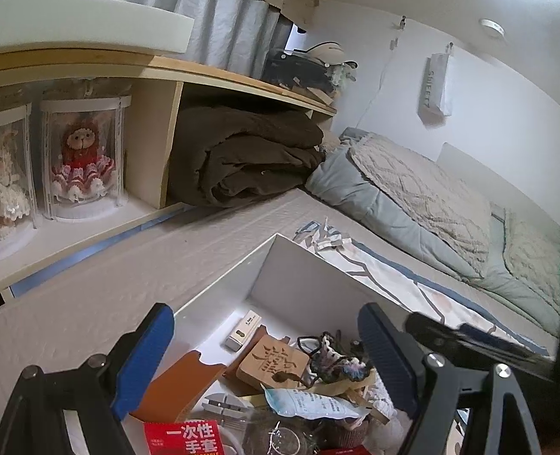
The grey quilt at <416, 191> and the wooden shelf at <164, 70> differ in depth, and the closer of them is the wooden shelf.
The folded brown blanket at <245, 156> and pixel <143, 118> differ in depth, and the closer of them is pixel <143, 118>.
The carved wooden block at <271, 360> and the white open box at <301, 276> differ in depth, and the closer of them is the carved wooden block.
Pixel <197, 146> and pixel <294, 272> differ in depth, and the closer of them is pixel <294, 272>.
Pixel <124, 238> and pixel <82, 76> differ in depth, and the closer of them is pixel <82, 76>.
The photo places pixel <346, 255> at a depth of 608 mm.
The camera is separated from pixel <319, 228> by 603 mm.
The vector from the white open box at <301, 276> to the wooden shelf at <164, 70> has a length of 365 mm.
